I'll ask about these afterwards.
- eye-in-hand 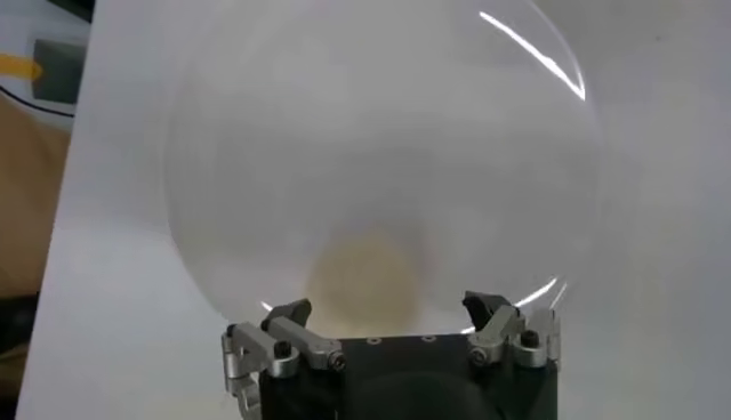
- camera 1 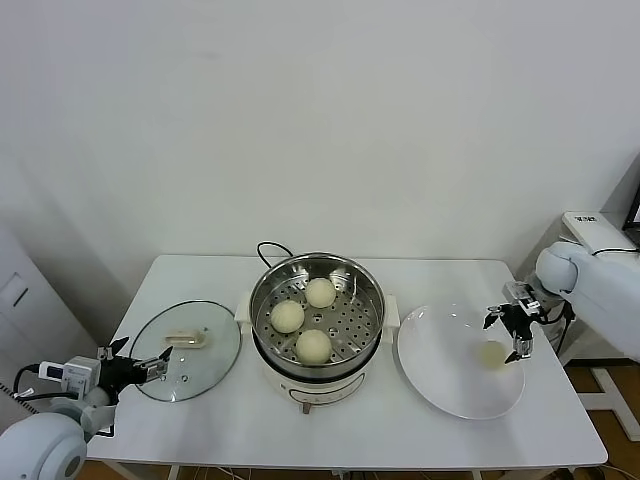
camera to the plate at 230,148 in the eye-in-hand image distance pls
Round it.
11 inches.
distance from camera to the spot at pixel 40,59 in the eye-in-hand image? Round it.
29 inches.
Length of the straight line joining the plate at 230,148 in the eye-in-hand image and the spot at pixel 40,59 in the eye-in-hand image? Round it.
31 inches.
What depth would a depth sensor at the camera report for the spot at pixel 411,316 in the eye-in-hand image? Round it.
11 inches.
